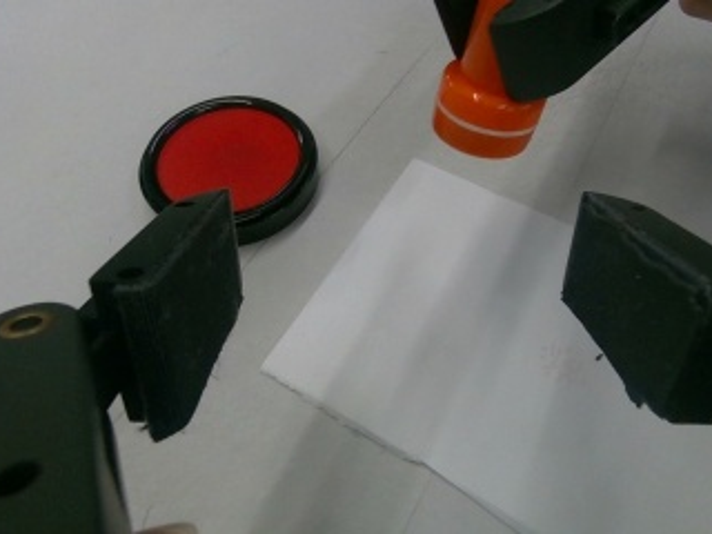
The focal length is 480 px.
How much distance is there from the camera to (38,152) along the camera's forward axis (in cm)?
21.1

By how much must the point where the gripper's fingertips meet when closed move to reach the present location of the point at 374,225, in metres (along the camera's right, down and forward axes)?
(-0.001, -0.011, 0.081)

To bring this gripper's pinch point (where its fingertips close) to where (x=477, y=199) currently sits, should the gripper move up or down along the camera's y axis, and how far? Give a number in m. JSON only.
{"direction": "up", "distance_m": 0.023}

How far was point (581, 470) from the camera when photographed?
14.2cm

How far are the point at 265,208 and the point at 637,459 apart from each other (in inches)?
5.82

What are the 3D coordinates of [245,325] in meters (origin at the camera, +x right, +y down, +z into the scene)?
(-0.038, 0.020, 0.169)

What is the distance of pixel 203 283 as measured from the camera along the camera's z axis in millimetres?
84

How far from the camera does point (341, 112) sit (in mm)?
221

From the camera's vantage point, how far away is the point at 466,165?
0.204 metres

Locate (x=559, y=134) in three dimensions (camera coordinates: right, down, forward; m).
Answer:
(0.091, -0.059, 0.212)

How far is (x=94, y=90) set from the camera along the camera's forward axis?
0.231 meters

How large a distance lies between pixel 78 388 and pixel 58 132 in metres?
0.202

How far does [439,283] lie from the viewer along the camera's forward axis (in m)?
0.175

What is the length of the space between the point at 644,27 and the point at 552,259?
164mm

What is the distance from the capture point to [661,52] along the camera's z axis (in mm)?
241

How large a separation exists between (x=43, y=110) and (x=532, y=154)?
0.222m

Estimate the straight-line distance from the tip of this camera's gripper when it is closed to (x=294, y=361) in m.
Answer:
0.071

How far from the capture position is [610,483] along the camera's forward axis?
0.140 metres

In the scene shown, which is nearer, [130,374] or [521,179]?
[130,374]

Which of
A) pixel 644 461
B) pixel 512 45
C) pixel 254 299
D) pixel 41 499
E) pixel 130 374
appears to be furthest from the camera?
pixel 254 299

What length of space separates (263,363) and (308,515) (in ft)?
0.158

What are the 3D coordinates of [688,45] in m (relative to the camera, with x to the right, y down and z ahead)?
(0.173, -0.115, 0.243)

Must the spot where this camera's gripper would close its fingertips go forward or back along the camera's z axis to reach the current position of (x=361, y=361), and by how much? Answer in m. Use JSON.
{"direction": "forward", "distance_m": 0.053}

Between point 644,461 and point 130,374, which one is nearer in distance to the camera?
point 130,374

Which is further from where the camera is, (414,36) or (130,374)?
(414,36)

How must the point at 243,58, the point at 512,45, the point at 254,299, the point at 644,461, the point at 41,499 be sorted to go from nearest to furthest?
1. the point at 41,499
2. the point at 512,45
3. the point at 644,461
4. the point at 254,299
5. the point at 243,58
